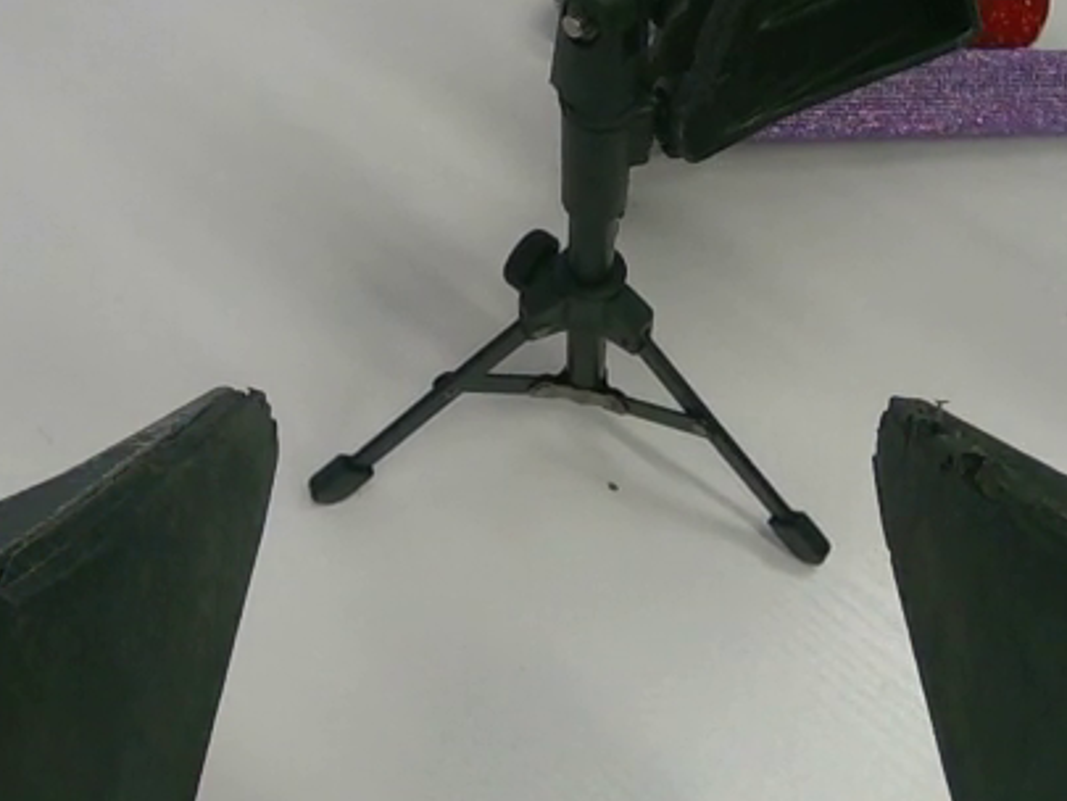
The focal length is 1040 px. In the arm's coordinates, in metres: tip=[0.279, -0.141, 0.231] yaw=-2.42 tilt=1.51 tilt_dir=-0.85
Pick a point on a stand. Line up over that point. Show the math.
Stand: at (573, 285)
Where the gripper would land: (581, 752)
Offset right in the picture ~ -0.003 m
Offset up in the picture ~ 0.118 m
Picture right, in the arm's axes = (cos(yaw), sin(yaw)) = (cos(-2.42), sin(-2.42)) = (-0.751, -0.661)
Picture up, in the arm's axes = (-sin(yaw), cos(yaw)) = (0.661, -0.751)
Move = offset right * picture right + offset up * picture up = -0.003 * (-0.751, -0.661) + 0.118 * (0.661, -0.751) = (0.080, -0.087) m
New position = tip + move = (0.279, -0.141) + (0.080, -0.087) = (0.359, -0.228) m
Length of the move = sqrt(0.080**2 + (-0.087)**2) = 0.118 m
Lined up to begin with (within 0.02 m)? 0.118 >= 0.02, so no
